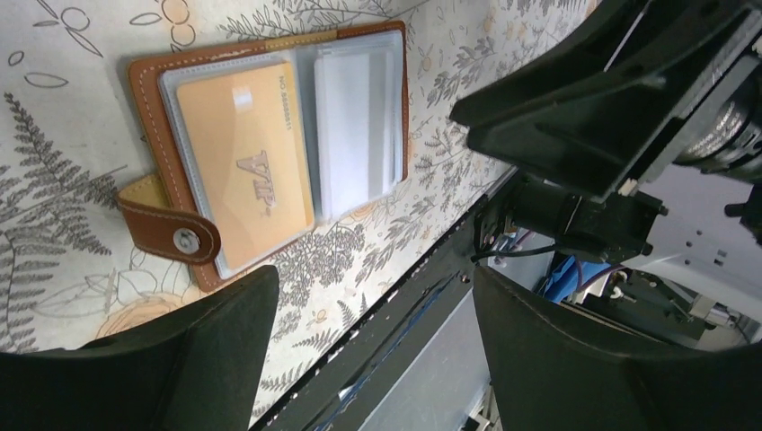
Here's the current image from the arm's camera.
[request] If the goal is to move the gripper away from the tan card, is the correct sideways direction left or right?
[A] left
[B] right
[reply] B
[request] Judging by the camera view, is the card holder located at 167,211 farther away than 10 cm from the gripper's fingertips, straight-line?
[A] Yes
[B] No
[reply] B
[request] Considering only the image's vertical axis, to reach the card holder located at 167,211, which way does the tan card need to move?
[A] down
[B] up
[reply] A
